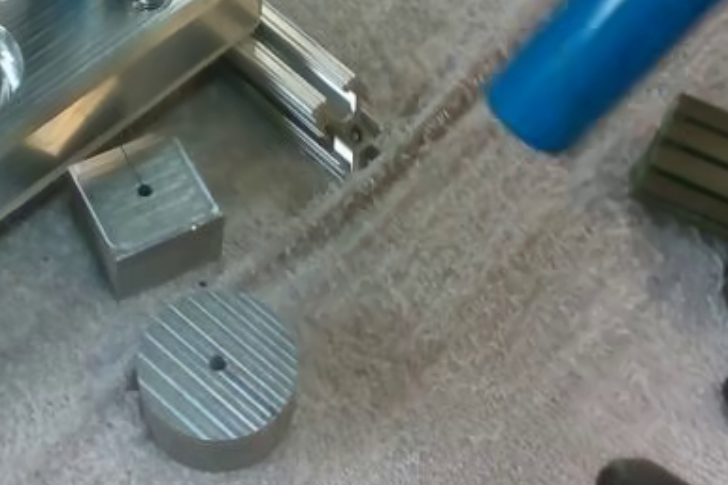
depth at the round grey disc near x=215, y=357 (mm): 348
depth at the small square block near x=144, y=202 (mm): 374
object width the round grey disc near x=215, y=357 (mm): 47
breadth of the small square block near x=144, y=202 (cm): 4.0
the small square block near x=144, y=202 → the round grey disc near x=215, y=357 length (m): 0.059
